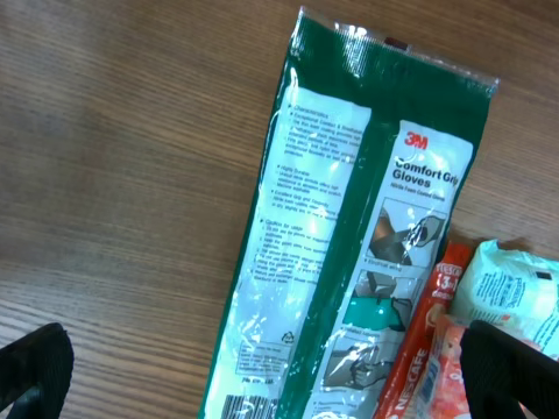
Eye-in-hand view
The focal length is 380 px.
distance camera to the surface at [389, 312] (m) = 0.251
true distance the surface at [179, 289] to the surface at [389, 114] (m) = 0.170
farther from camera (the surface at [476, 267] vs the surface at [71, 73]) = surface at [476, 267]
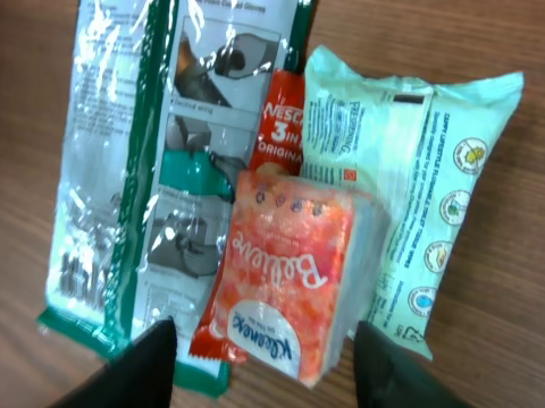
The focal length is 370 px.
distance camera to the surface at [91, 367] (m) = 0.260
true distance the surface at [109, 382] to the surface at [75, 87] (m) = 0.203
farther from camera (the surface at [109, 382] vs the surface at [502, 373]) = surface at [502, 373]
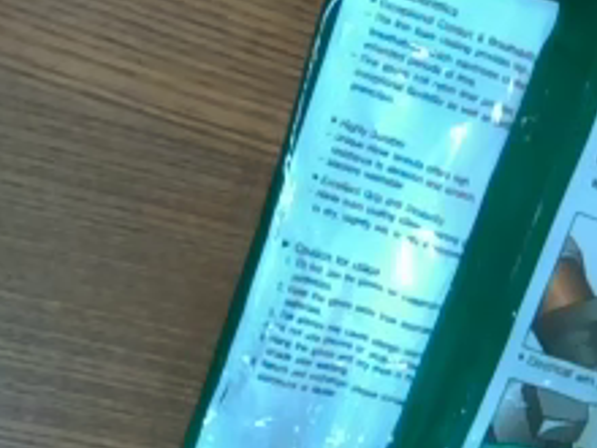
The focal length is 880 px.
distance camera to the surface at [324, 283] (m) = 0.229
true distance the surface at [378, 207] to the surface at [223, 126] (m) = 0.046
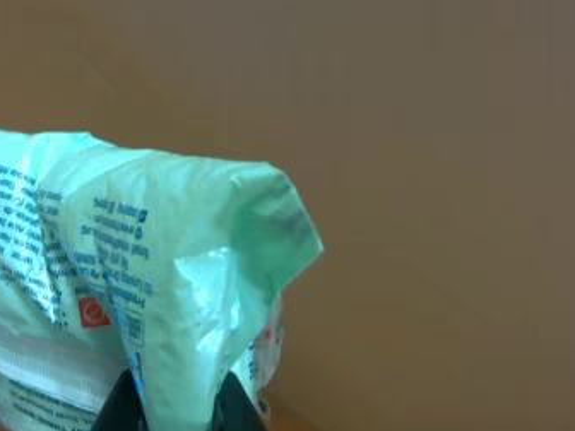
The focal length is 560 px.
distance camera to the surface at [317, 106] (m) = 0.267
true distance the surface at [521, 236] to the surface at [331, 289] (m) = 0.109
